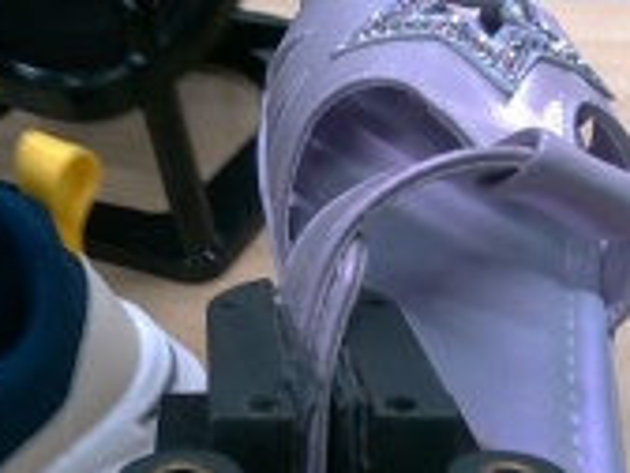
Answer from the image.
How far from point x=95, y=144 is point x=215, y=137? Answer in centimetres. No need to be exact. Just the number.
7
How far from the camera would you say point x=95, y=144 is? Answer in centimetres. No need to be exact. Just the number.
47
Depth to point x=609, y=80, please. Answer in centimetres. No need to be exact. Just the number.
45
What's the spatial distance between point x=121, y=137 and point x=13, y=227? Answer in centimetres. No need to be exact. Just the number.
25
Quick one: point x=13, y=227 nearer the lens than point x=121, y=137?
yes
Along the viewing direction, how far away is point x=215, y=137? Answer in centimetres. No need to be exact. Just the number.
46
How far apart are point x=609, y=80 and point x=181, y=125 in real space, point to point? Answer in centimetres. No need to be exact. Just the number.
24
